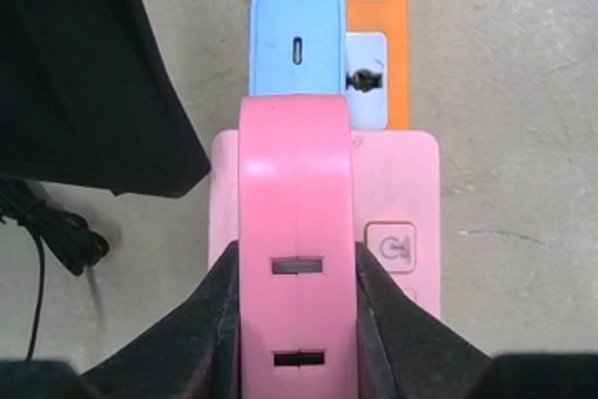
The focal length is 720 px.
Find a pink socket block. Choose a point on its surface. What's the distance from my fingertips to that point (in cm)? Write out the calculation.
Where the fingertips would meet: at (300, 258), depth ~ 14.8 cm
Pink socket block: at (293, 143), depth ~ 10.3 cm
Forward = object depth - fingertip depth = 10.3 - 14.8 = -4.5 cm
Right of the fingertips ~ 0.0 cm
Down from the fingertips ~ -2.4 cm
Distance = sqrt(forward**2 + right**2 + down**2) = sqrt((-4.5)**2 + 0.0**2 + (-2.4)**2) = 5.1 cm
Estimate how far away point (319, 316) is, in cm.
9.9
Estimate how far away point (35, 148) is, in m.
0.14
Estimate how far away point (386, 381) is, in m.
0.04
